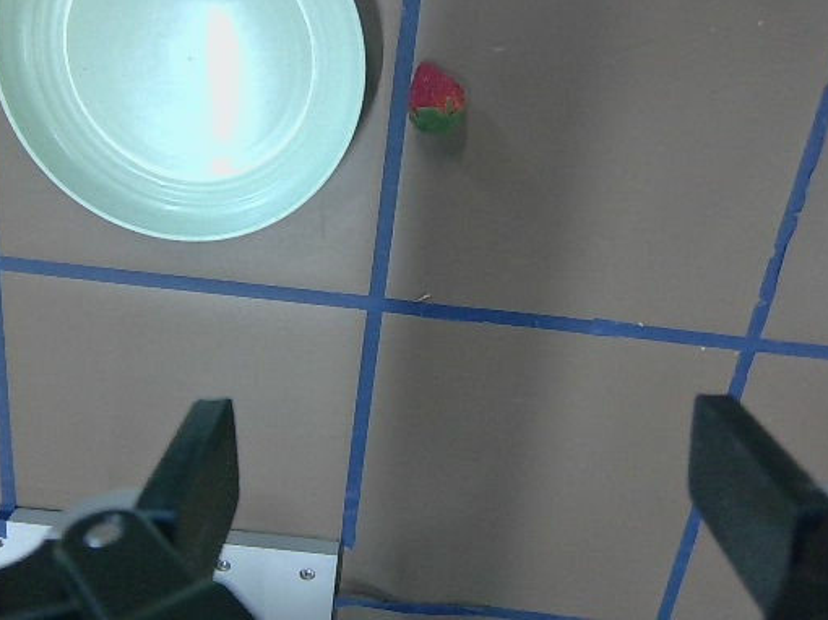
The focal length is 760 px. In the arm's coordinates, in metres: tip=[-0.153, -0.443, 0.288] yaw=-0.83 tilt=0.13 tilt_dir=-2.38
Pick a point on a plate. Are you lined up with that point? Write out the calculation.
Plate: at (176, 51)
Spot straight below the gripper: (437, 137)
Offset right in the picture ≈ -0.140 m
Offset up in the picture ≈ 0.047 m
Picture right, in the arm's axes = (cos(yaw), sin(yaw)) = (cos(-0.83), sin(-0.83)) = (0.675, -0.738)
Picture up, in the arm's axes = (-sin(yaw), cos(yaw)) = (0.738, 0.675)
Move = offset right · picture right + offset up · picture up = -0.140 · (0.675, -0.738) + 0.047 · (0.738, 0.675) = (-0.060, 0.135) m
New position = tip + move = (-0.153, -0.443) + (-0.060, 0.135) = (-0.213, -0.308) m
Distance to move = √((-0.060)² + 0.135²) = 0.148 m
Lined up (within 0.02 m)? 0.148 ≥ 0.02, so no
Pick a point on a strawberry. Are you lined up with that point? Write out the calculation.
Strawberry: at (435, 93)
Spot straight below the gripper: (437, 137)
Offset right in the picture ≈ 0.000 m
Offset up in the picture ≈ 0.024 m
Picture right, in the arm's axes = (cos(yaw), sin(yaw)) = (cos(-0.83), sin(-0.83)) = (0.675, -0.738)
Picture up, in the arm's axes = (-sin(yaw), cos(yaw)) = (0.738, 0.675)
Move = offset right · picture right + offset up · picture up = 0.000 · (0.675, -0.738) + 0.024 · (0.738, 0.675) = (0.018, 0.016) m
New position = tip + move = (-0.153, -0.443) + (0.018, 0.016) = (-0.135, -0.427) m
Distance to move = √(0.018² + 0.016²) = 0.024 m
Lined up (within 0.02 m)? 0.024 ≥ 0.02, so no
